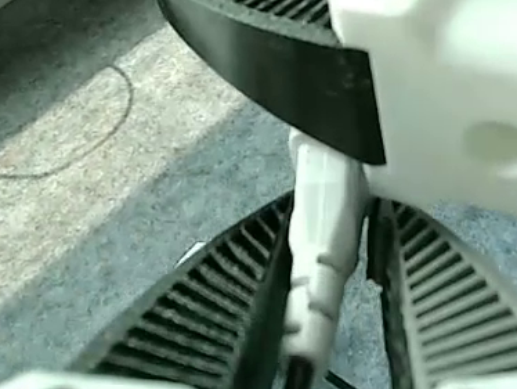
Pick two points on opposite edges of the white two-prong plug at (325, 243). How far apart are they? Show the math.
Real size ≈ 3.7 cm
Edge pixels: (320, 373), (329, 150)
Size in the image = sqrt((329 - 320)^2 + (373 - 150)^2) = 223 px
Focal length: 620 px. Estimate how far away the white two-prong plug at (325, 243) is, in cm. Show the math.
Distance from the camera = focal length * real size / size in the image = 620 * 3.7 / 223 = 10.3 cm
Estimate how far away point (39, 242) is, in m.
0.39
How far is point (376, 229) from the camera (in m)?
0.12
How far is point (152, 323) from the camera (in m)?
0.09
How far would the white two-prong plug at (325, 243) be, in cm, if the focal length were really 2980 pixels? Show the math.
Distance from the camera = focal length * real size / size in the image = 2980 * 3.7 / 223 = 49.4 cm
